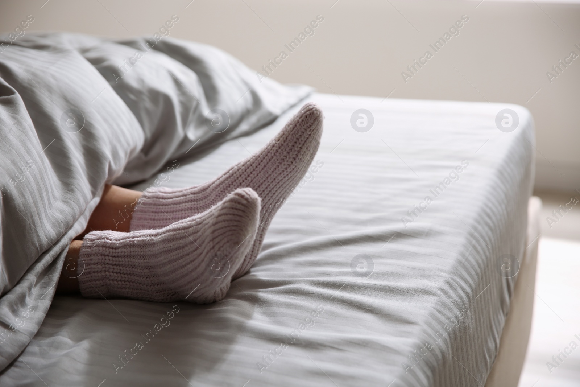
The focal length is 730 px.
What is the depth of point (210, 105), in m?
1.288
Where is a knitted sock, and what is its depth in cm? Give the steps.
Pixel: (247, 172)
Edge pixels: (132, 230), (318, 143)
Apparent size = √((318 − 132)² + (230 − 143)²) = 205 px
Real size ≈ 25.0 cm
Depth = focal length × real size / apparent size = 730 × 25.0 / 205 = 89.0 cm
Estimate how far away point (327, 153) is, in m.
1.231
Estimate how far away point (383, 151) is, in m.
1.231
